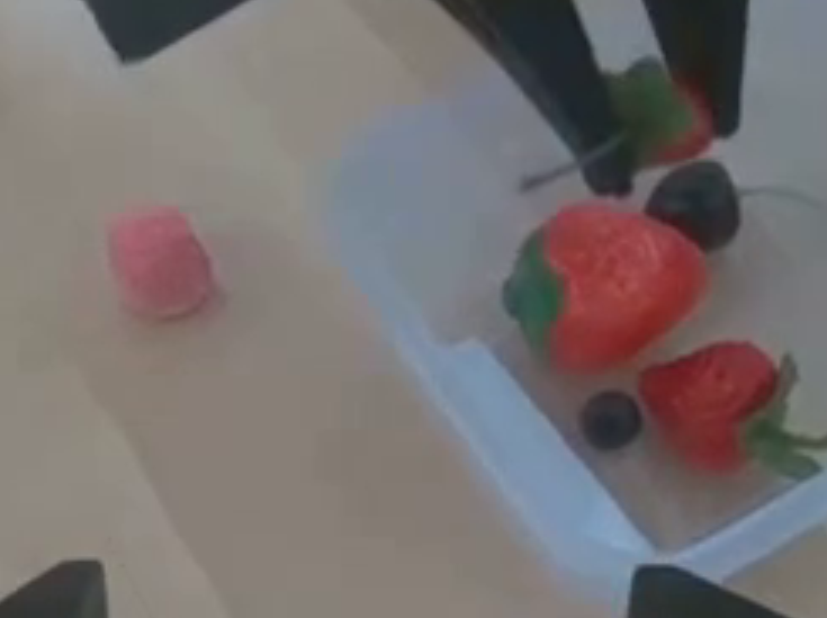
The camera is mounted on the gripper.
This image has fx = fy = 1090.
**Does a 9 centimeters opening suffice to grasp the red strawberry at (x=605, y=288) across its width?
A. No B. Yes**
B.

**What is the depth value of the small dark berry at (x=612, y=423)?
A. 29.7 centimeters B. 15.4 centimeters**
A.

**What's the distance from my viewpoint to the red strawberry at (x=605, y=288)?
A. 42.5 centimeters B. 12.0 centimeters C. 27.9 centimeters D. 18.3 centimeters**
C.

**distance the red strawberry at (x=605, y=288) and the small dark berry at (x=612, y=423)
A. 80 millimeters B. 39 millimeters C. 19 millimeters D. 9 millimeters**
B.

